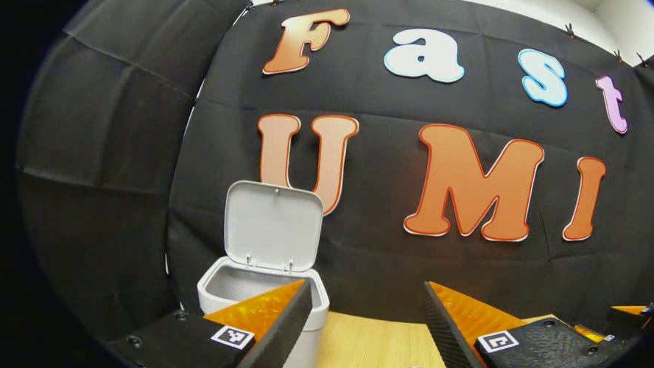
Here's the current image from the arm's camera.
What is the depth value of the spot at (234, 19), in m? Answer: 0.818 m
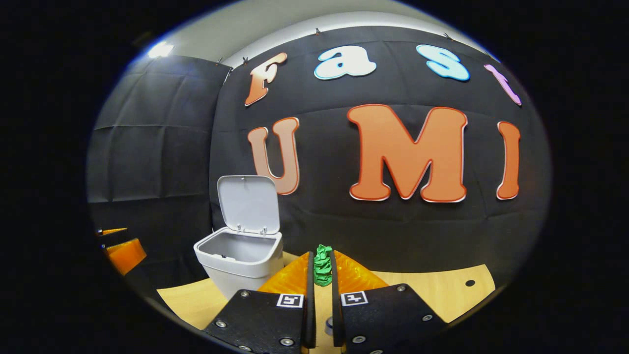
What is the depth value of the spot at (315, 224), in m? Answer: 0.572 m
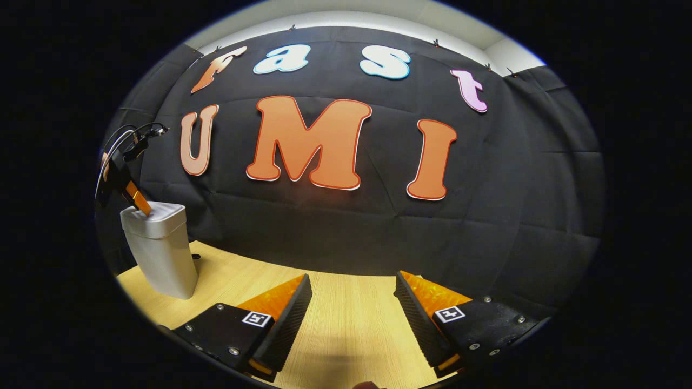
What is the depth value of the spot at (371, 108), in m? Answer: 0.451 m
